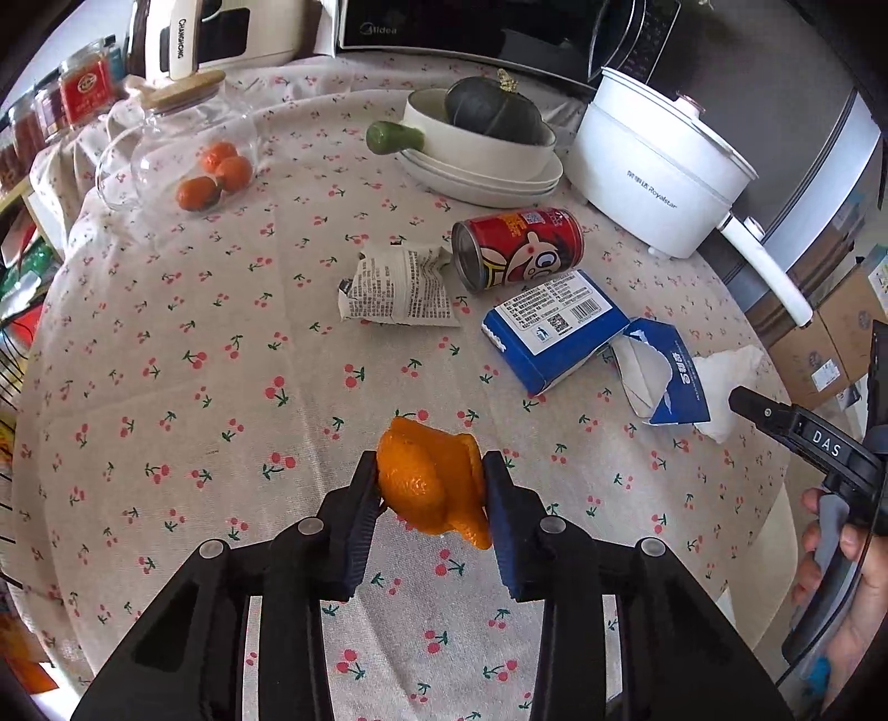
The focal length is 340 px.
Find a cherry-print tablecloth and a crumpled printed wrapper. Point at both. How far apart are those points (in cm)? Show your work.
Cherry-print tablecloth: at (221, 388), depth ≈ 16.9 cm
Crumpled printed wrapper: at (397, 285), depth ≈ 19.3 cm
Gap in the image plane ≈ 11.7 cm
Depth gap = 19.3 − 16.9 = 2.4 cm
Distance = √(gap in the image plane² + depth gap²) = √(11.7² + 2.4²) = 11.9 cm
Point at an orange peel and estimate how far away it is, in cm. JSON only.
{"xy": [427, 482], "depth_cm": 9.4}
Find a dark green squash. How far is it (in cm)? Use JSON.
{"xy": [493, 111], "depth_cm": 23.0}
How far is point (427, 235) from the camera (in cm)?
25.9
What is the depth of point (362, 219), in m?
0.26
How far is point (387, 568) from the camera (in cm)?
14.5
